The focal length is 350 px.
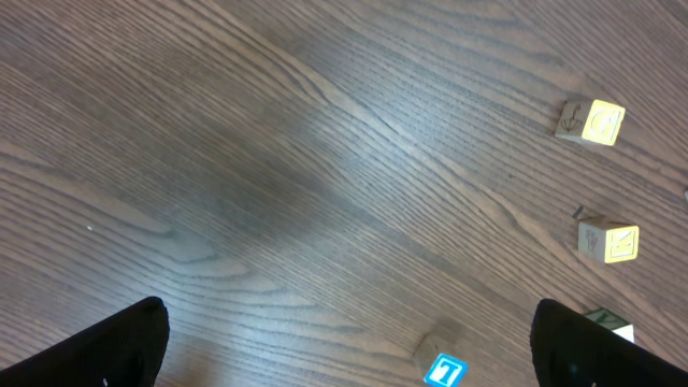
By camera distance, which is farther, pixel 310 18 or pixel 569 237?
pixel 569 237

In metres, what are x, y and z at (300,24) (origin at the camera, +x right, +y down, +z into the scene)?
(-0.034, -0.125, 0.256)

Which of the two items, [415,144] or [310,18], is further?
[415,144]

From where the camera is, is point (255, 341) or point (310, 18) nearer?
point (310, 18)

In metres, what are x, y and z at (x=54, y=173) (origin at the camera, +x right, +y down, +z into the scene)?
(-0.216, -0.016, 0.255)

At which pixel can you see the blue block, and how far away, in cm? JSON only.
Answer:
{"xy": [445, 370], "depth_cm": 29.5}

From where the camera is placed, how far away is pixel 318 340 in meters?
0.31

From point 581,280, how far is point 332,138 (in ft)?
0.90

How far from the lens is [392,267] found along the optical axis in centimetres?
30.3

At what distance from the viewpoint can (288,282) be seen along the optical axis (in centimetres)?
29.4

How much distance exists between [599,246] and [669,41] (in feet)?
0.60

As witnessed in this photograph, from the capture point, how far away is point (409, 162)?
28.6cm

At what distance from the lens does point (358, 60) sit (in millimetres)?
266

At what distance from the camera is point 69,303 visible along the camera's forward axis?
0.902ft

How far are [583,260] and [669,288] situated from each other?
106 mm

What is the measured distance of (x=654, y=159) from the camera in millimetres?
316

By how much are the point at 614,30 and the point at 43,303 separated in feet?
1.68

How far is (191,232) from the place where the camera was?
10.85 inches
